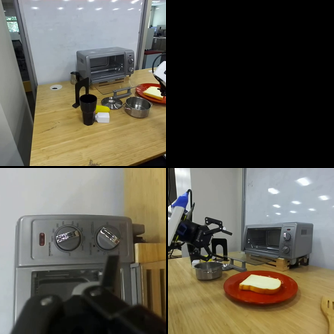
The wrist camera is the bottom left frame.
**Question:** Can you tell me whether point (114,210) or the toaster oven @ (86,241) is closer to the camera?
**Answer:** The toaster oven @ (86,241) is closest.

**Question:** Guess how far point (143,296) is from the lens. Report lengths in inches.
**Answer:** 17.3 inches.

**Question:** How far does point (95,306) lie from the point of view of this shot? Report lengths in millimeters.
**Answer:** The depth is 109 millimeters.

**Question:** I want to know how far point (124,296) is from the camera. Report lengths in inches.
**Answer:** Looks like 18.0 inches.

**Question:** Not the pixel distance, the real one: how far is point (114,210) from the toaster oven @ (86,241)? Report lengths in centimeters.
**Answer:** Around 30.5 centimeters.

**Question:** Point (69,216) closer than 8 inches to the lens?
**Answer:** no

